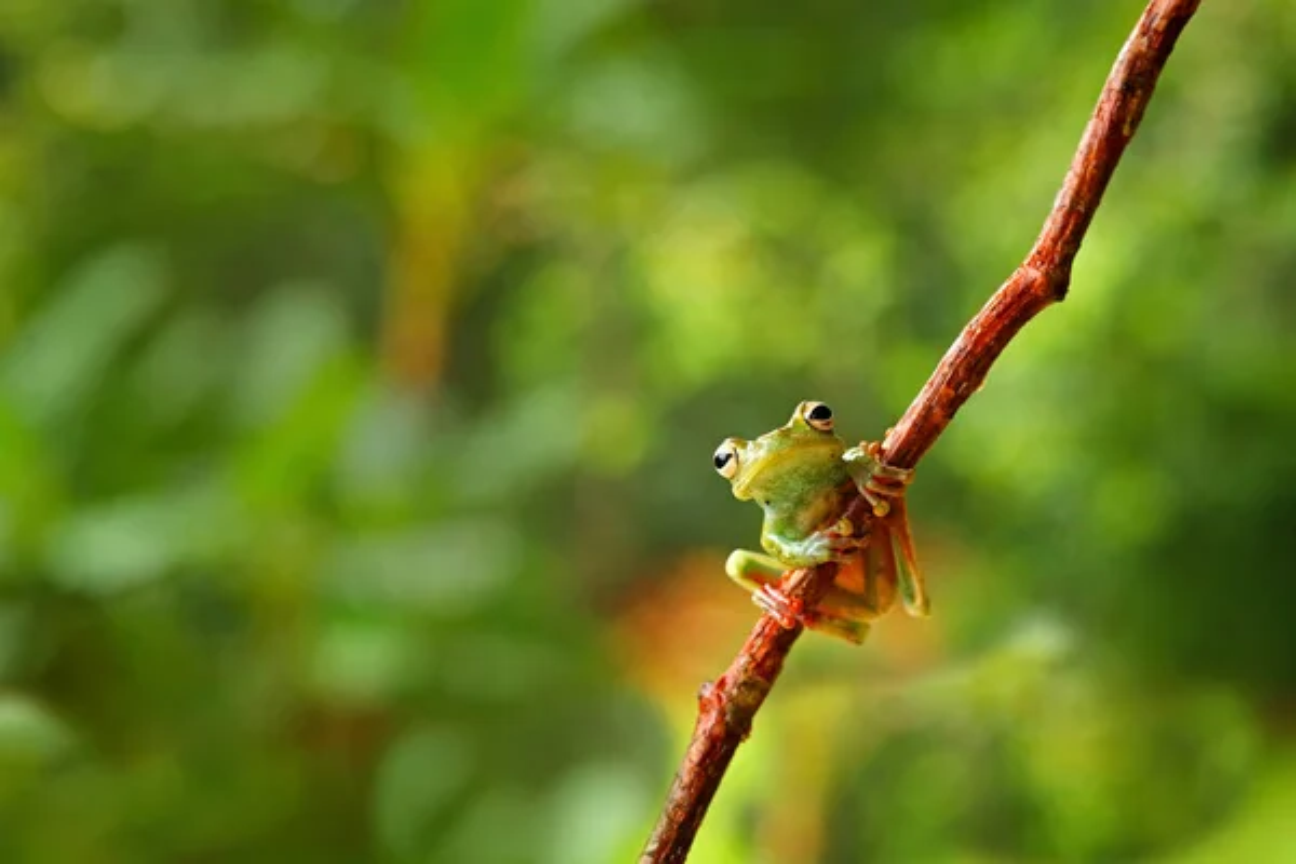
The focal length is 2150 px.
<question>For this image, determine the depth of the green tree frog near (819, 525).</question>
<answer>about 0.377 metres</answer>
